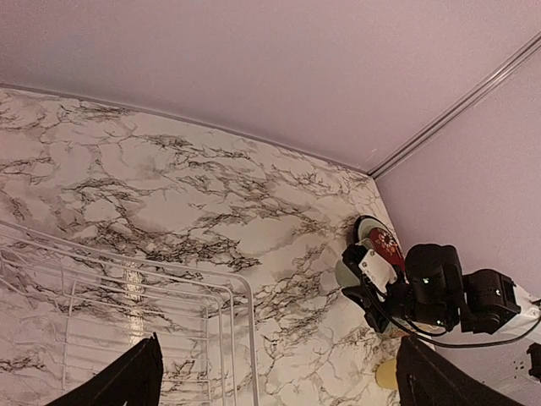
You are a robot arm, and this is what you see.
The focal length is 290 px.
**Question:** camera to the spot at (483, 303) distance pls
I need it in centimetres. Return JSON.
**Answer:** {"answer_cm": 28.1}

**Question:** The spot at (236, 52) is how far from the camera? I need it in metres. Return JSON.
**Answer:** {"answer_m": 0.496}

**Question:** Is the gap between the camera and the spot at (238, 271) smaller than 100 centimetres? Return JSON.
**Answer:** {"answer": true}

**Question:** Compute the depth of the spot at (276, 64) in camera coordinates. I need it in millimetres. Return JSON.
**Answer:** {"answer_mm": 542}

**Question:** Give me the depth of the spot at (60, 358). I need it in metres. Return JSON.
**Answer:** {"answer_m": 0.251}

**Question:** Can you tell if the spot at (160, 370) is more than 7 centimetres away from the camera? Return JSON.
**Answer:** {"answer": true}

